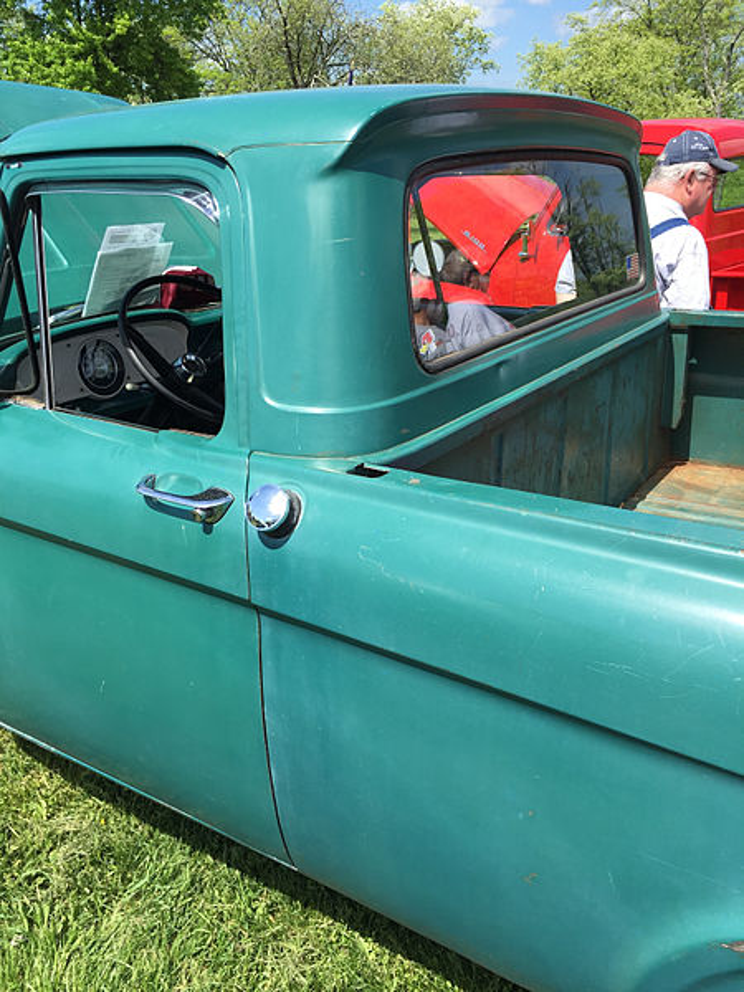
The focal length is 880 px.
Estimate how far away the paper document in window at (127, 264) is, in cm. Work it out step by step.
Endpoints: (163, 222), (82, 317)
Physical size ~ 30.6 cm
Size in the image = sqrt((163 - 82)**2 + (317 - 222)**2) = 125 px
Distance from the camera = focal length * physical size / size in the image = 880 * 30.6 / 125 = 215.4 cm
